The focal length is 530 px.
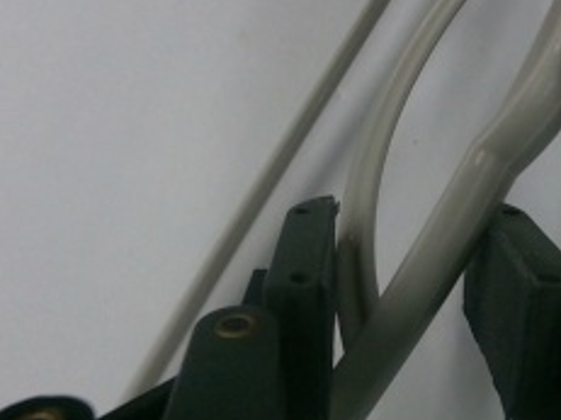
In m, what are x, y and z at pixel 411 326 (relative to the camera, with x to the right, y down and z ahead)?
(0.023, 0.020, 0.090)

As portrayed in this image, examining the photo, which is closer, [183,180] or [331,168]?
[331,168]

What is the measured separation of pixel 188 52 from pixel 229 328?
194 mm

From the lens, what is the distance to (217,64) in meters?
0.232

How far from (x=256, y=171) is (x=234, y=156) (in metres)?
0.013

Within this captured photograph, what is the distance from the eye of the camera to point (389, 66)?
18.9cm

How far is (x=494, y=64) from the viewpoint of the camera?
0.555ft

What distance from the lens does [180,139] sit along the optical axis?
223mm

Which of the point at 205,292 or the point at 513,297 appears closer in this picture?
the point at 513,297

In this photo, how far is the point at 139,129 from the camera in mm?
237

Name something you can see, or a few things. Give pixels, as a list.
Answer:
- hanger (523,120)

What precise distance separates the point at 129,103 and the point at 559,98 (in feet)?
0.682

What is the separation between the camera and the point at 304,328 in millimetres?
77

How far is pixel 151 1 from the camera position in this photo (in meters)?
0.274

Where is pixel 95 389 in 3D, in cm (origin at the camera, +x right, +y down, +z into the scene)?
(-6.2, 6.1, 19.1)

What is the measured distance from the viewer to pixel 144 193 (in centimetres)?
22.0

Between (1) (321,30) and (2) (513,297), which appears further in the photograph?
(1) (321,30)

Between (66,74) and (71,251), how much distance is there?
10.3cm
